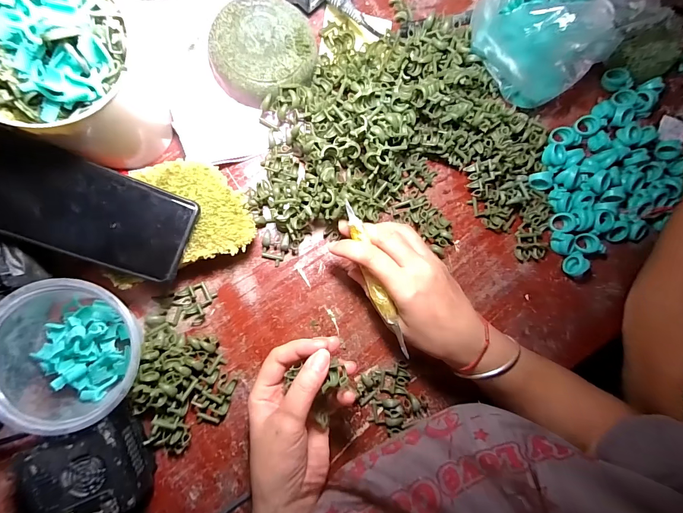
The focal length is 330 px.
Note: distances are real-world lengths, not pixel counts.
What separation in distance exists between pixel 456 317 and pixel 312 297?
14.2 centimetres

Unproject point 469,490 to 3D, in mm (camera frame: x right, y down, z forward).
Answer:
(85, 155, 222)

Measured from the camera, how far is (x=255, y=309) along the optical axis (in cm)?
33.6

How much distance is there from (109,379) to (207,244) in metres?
0.146

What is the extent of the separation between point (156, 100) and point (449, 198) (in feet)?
1.032

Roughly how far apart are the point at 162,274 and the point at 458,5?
446 millimetres

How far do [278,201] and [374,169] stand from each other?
0.101 meters

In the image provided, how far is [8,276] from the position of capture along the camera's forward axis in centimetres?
26.0

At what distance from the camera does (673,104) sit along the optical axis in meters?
0.448

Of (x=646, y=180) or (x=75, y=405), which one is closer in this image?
(x=75, y=405)

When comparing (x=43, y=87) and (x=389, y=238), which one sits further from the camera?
(x=389, y=238)

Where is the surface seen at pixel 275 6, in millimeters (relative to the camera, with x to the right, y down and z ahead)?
(-65, -245, 332)

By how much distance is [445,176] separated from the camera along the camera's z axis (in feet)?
1.260

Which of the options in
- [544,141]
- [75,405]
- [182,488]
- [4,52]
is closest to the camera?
[4,52]

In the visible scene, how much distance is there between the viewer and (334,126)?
339 mm

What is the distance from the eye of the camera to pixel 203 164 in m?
0.314

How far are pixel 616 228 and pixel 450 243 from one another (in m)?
0.194

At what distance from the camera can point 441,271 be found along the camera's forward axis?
294 millimetres

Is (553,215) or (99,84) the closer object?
(99,84)

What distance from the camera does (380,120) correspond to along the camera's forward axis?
32.7 centimetres

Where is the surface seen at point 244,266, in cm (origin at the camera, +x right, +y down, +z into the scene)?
(-10.0, 1.0, 34.0)

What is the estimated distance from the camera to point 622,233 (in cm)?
40.2

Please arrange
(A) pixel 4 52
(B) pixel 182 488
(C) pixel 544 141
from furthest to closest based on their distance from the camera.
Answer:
1. (C) pixel 544 141
2. (B) pixel 182 488
3. (A) pixel 4 52
